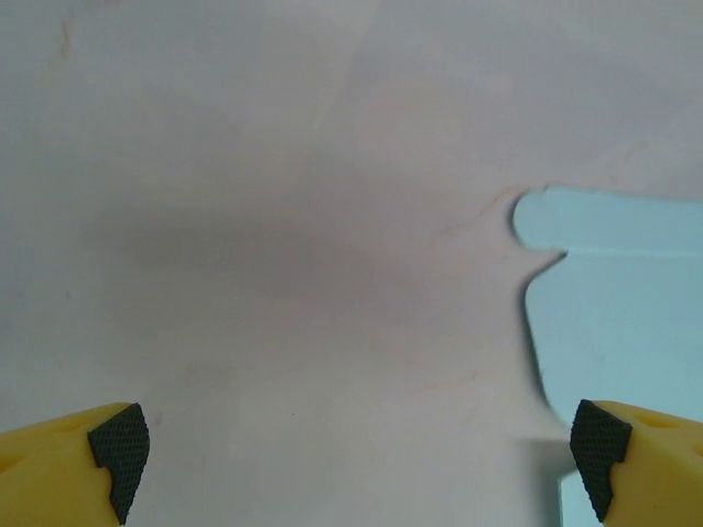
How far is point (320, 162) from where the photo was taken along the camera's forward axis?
20.4cm

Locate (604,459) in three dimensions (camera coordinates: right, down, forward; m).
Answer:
(0.049, 0.038, 0.083)

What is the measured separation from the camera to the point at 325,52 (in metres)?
0.223

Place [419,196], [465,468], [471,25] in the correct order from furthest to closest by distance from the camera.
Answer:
[471,25] → [419,196] → [465,468]

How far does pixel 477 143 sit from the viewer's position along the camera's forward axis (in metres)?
0.239

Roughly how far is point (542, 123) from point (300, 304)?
188 mm

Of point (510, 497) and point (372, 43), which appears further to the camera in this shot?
point (372, 43)

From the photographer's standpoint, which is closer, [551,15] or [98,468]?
[98,468]

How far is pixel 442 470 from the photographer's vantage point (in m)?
0.183

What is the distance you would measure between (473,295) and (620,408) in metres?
0.128

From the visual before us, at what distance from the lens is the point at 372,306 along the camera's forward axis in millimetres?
193

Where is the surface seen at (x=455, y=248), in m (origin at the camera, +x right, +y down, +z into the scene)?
(0.052, -0.008, 0.216)

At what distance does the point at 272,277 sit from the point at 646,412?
13.6 centimetres

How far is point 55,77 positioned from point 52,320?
100 mm

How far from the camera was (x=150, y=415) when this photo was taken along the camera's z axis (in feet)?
0.505

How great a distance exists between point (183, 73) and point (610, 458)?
208 mm

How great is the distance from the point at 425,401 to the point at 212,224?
11.8 centimetres

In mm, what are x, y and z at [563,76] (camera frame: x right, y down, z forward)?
(138, -122, 279)

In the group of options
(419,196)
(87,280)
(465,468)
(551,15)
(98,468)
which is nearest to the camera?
(98,468)

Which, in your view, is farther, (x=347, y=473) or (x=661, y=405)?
(x=661, y=405)

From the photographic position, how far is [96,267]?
0.528 ft

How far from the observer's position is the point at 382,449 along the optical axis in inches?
6.97

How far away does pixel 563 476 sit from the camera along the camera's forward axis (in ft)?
0.660
